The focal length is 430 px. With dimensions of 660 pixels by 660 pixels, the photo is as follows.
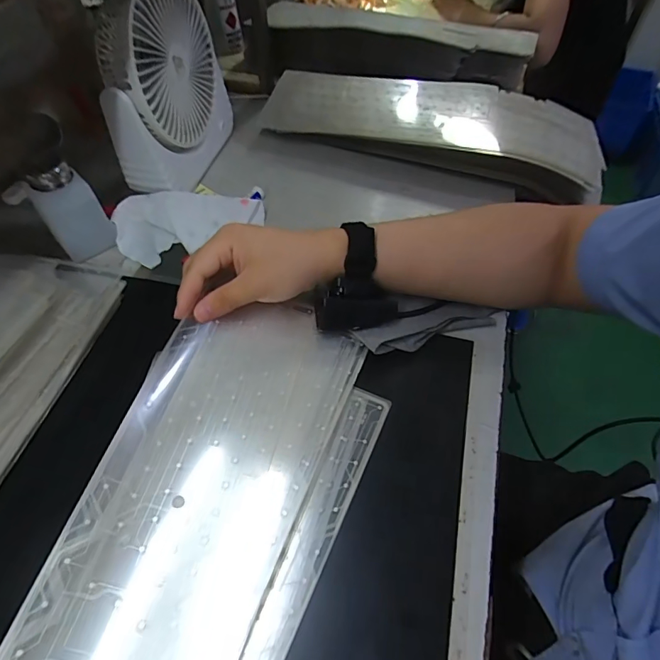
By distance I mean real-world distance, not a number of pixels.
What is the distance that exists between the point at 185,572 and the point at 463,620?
17.9 cm

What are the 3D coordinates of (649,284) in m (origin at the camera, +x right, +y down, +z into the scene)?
(0.232, -0.033, 0.313)

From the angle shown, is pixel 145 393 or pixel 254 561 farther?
pixel 145 393

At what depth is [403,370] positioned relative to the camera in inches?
14.99

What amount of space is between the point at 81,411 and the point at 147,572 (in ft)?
0.727

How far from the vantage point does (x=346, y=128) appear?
55.8cm

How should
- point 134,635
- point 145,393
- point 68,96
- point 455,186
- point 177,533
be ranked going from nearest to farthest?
1. point 134,635
2. point 177,533
3. point 145,393
4. point 455,186
5. point 68,96

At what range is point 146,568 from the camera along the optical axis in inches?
10.90

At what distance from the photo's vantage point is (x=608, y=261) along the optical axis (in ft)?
1.086

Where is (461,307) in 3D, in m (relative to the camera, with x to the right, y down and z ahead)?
(0.128, -0.022, 0.419)

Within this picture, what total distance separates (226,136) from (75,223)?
250mm

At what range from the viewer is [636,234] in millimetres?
313

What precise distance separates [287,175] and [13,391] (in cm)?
40.3

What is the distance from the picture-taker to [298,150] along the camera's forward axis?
0.615 metres

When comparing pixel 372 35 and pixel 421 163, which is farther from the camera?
pixel 372 35

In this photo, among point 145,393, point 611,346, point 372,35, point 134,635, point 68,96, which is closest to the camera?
point 134,635

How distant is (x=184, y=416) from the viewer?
33.2 centimetres

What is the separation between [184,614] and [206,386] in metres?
0.154

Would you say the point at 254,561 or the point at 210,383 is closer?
the point at 254,561

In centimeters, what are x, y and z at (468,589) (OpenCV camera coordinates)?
(9.1, 17.0, 28.2)

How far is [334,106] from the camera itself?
59.2cm

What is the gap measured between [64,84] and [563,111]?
691 mm

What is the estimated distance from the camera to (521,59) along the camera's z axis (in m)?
0.655
